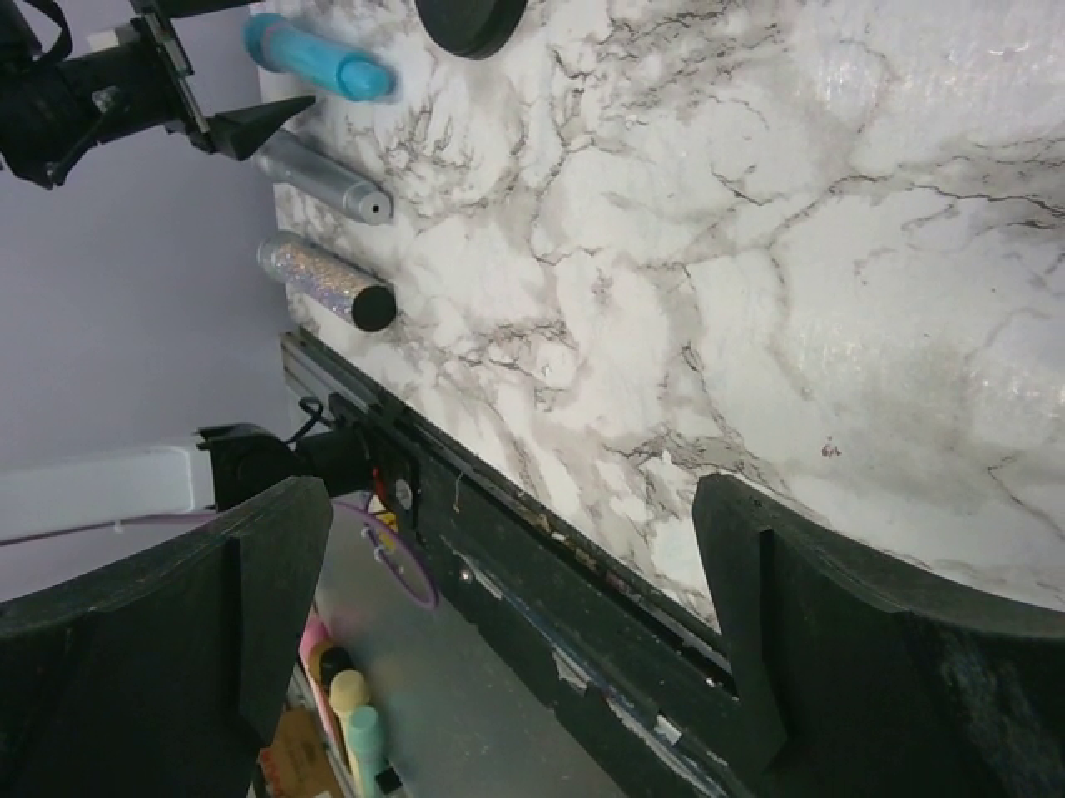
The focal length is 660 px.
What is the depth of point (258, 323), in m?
0.81
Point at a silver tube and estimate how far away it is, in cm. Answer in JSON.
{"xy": [287, 158], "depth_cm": 55.4}
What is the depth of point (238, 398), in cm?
82.5
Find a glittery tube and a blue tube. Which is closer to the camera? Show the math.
Glittery tube: at (290, 258), depth ≈ 59.9 cm
Blue tube: at (283, 49), depth ≈ 50.0 cm
Compare the depths: 50.0 < 59.9
Closer: blue tube
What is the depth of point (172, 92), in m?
0.47
